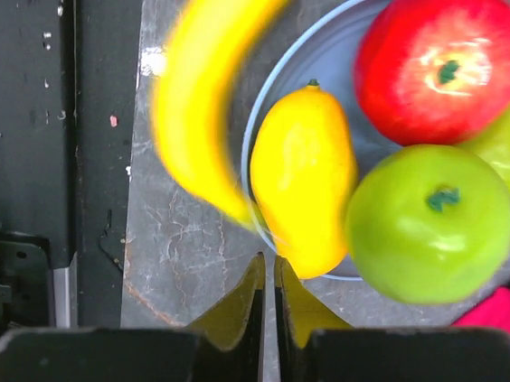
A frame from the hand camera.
Q: If the yellow fruit seen at x=304, y=163 is nudged a bit to the right in the camera view, does the horizontal gap between it and the red apple shrink?
Options: no | yes
A: yes
Q: To make the yellow fruit seen at x=304, y=163's bounding box enclose the red apple as well, do you extend it on the right or left side?
Options: left | right
A: right
Q: Viewed upside down, would the red apple look higher in the photo than the yellow fruit seen at x=304, y=163?
Options: no | yes
A: no
Q: Cropping in from just one edge, from which edge, top or bottom, would the yellow fruit seen at x=304, y=163 survive longer than the red apple?
Options: top | bottom
A: top
